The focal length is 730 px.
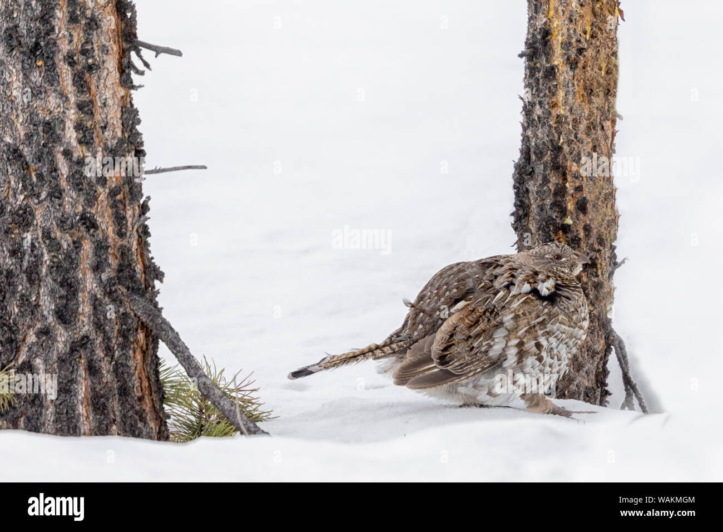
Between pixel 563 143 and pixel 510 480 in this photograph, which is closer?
pixel 510 480

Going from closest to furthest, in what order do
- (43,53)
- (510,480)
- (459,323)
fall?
(510,480) → (43,53) → (459,323)

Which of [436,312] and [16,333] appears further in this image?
[436,312]

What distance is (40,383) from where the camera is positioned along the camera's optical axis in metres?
3.51

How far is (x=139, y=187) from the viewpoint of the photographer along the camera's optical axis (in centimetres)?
367

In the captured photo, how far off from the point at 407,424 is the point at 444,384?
11.8 inches

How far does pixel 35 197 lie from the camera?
3461 millimetres

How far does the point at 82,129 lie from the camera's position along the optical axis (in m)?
3.47

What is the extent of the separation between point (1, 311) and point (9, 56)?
3.98 ft

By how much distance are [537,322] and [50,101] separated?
274 cm

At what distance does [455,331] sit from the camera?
4070 millimetres

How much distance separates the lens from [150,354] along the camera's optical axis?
3781mm

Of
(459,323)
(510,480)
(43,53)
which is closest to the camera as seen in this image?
(510,480)

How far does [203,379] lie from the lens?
3621 mm

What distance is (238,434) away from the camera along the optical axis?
12.3 ft

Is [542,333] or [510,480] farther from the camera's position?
[542,333]

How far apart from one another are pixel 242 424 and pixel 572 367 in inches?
93.8

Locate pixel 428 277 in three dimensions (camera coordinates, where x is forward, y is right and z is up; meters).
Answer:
(8.61, 0.79, -0.14)

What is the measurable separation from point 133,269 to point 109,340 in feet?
1.21

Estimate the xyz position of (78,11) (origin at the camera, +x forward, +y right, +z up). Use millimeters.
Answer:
(3447, -1340, 1203)

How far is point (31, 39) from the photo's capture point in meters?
3.40

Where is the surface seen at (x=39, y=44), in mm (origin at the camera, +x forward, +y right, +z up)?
(3410, -1511, 1036)

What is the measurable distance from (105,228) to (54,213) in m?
0.24
